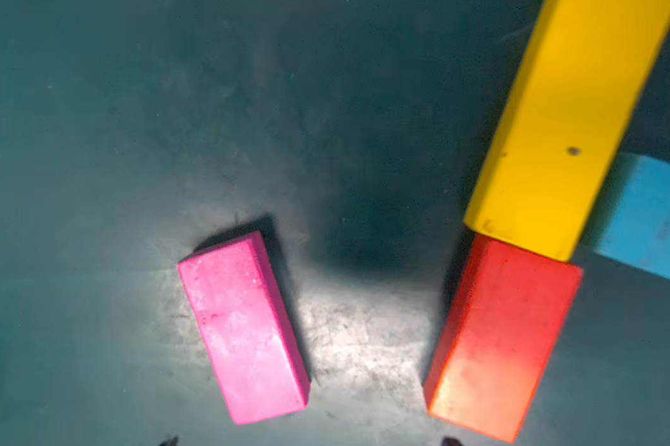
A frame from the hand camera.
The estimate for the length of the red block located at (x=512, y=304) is 5.8 centimetres.
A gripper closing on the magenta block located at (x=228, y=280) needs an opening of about 3.1 centimetres.
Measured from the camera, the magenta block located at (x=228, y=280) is 14.6 centimetres away.
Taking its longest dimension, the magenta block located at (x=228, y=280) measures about 6.0 centimetres.
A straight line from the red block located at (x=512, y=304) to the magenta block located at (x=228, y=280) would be 9.3 centimetres long.
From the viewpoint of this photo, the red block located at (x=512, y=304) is 13.6 centimetres away.
